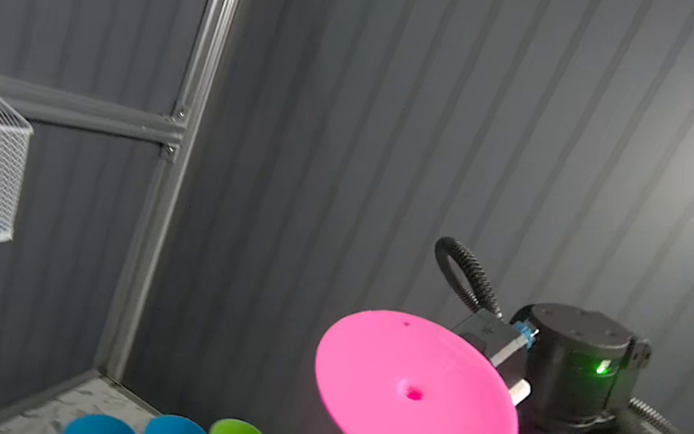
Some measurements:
- estimated depth of pixel x=281, y=203 (mm): 841
- pixel x=311, y=425/pixel x=443, y=424 farther from lens: pixel x=311, y=425
- distance from camera to pixel x=207, y=226 (mm): 882
- pixel x=481, y=111 depth value (mm): 753
- pixel x=546, y=16 depth value (mm): 728
- pixel x=88, y=139 depth (mm): 707
- straight-line distance pixel x=281, y=203 to pixel x=207, y=226 (mm): 148
